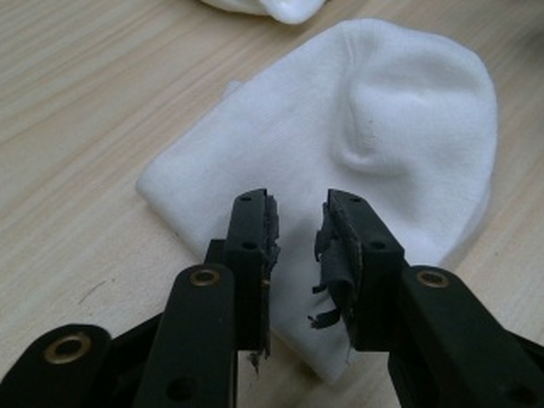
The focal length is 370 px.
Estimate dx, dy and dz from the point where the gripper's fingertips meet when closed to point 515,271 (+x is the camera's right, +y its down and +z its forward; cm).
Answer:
(6.7, 1.3, 0.0)

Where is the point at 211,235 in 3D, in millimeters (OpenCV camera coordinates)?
(-16, 9, 100)

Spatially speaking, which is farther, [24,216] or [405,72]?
[24,216]

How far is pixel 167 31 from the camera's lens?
16.5 cm

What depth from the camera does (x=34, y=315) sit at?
10.8 cm

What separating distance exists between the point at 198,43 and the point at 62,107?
0.205ft

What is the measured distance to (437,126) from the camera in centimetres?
10.8

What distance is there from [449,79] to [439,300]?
0.211 ft

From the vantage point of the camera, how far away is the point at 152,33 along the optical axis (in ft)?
0.540

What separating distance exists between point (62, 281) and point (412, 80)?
0.388 ft

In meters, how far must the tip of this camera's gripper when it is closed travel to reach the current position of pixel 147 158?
0.062

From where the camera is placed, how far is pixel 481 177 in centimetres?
10.6

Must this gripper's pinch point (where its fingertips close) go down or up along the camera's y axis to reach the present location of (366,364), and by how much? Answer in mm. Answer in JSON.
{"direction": "down", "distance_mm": 36}

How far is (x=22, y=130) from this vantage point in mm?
140

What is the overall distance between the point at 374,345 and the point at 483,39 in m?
0.152

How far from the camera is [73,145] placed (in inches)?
5.36

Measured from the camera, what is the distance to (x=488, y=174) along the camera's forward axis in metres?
0.106

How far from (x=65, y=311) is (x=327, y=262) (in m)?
0.082

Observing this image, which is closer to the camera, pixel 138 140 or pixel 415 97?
pixel 415 97

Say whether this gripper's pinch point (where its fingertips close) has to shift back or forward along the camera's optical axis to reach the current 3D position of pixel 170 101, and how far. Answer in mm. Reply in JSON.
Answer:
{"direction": "forward", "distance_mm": 32}

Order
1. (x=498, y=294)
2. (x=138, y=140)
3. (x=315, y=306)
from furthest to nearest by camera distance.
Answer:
1. (x=138, y=140)
2. (x=498, y=294)
3. (x=315, y=306)

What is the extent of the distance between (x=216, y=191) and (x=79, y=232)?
0.178 ft

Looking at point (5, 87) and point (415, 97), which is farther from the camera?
point (5, 87)

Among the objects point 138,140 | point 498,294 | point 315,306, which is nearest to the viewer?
point 315,306

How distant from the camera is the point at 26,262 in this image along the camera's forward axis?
116 mm

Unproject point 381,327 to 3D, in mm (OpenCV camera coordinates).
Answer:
(21, 24, 71)

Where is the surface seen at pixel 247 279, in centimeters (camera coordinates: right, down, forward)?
(-0.5, 1.4, 6.9)
